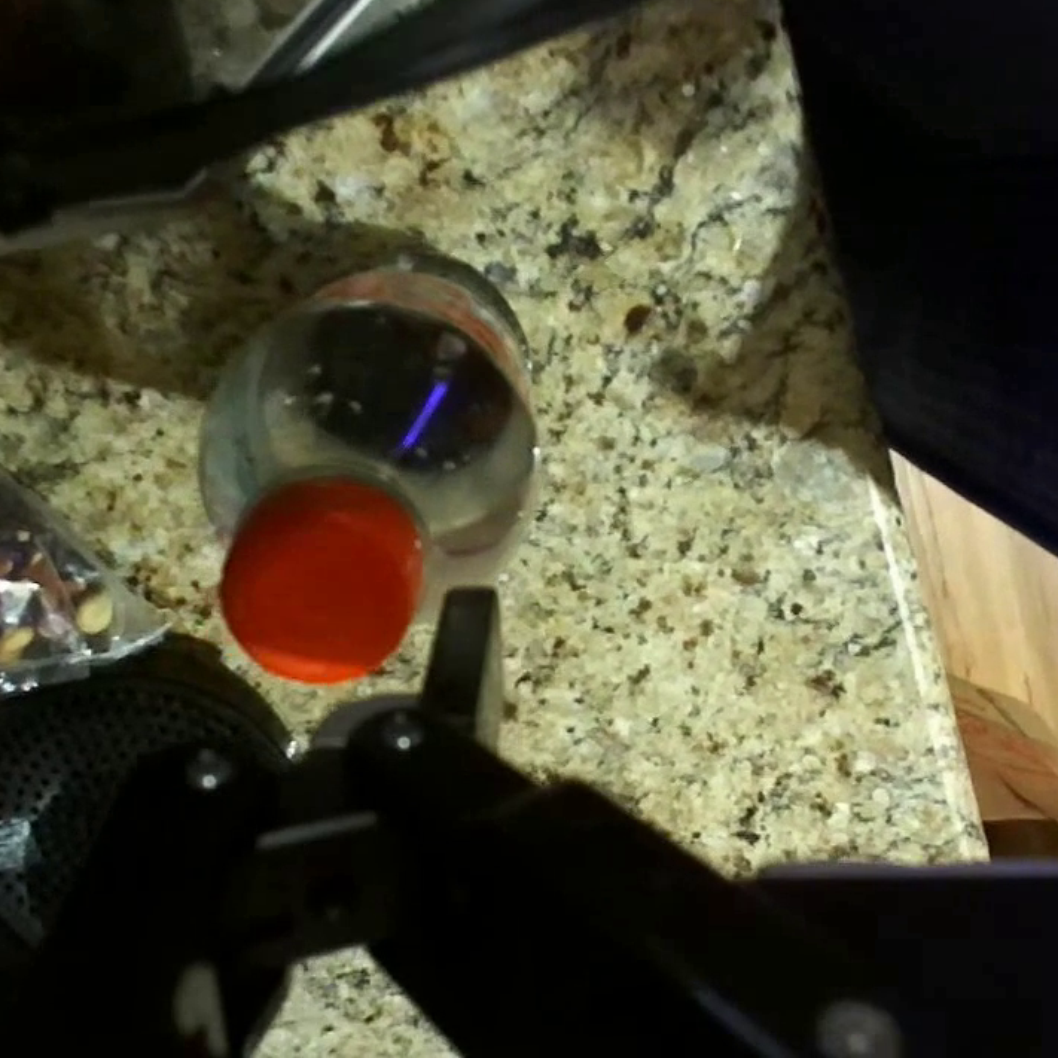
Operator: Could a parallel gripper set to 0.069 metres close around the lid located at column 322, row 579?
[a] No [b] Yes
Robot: b
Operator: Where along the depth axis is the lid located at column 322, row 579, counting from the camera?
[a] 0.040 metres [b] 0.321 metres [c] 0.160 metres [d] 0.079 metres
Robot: c
